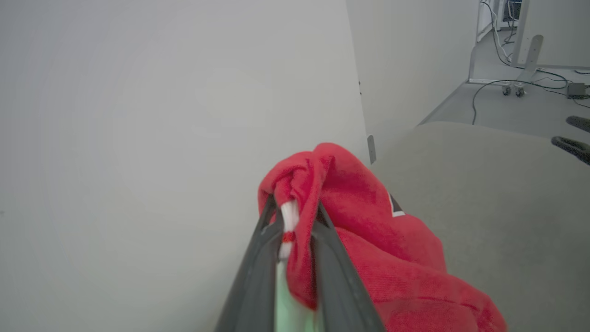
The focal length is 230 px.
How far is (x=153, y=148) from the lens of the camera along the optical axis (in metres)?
0.379

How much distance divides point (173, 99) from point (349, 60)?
420 mm

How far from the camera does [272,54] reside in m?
0.453

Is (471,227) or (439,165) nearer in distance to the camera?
(471,227)

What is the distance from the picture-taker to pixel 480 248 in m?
0.360

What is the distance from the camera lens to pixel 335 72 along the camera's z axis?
1.847ft

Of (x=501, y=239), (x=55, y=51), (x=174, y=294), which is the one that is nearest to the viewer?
(x=55, y=51)

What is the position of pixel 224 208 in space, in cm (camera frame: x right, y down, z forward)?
(-14.9, 10.5, 49.4)

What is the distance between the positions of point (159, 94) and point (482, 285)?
1.885 ft

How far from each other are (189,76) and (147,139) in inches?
4.97

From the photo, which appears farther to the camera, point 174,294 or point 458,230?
point 174,294

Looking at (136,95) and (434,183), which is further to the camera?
(434,183)

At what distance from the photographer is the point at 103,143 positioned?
13.25 inches

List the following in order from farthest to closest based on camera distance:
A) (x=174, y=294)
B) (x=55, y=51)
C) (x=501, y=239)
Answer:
(x=174, y=294)
(x=501, y=239)
(x=55, y=51)

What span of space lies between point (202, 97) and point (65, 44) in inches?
7.39

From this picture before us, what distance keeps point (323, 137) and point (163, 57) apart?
39.3 cm

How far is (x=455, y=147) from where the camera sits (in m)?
0.569

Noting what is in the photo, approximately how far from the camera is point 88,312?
1.295 feet

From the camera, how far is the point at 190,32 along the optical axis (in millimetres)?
360

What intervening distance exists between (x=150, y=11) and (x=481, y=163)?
69.5 cm

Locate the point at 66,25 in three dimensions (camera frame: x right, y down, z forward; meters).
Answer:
(-0.291, -0.174, 0.274)

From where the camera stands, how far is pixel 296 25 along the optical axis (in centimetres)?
46.4

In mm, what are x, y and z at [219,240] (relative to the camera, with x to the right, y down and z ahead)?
(-167, 182, 513)
